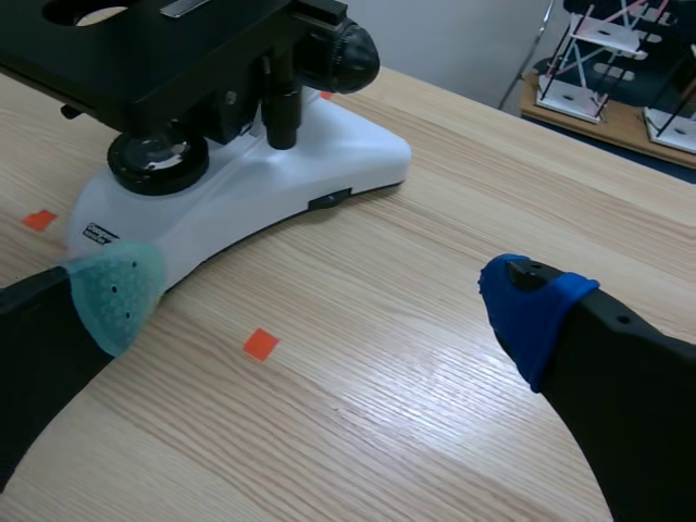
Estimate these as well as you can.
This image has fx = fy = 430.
Relative to the camera, the matching knob at (348, 56) sits at a depth of 0.297 metres.
Of pixel (393, 139) and pixel (493, 501), the one in front from the camera's view is pixel (493, 501).
The distance of pixel (672, 378) from pixel (275, 152) is about 0.309 metres.
Judging by eye, pixel (672, 378) is 0.065 metres from the camera.
A straight line from the matching knob at (348, 56) to pixel (325, 499) would be 0.291 metres long.
Pixel (325, 499) appears at a camera distance of 0.255 metres.
A straight line from pixel (493, 501) to pixel (406, 47) would be 1.262 metres long.
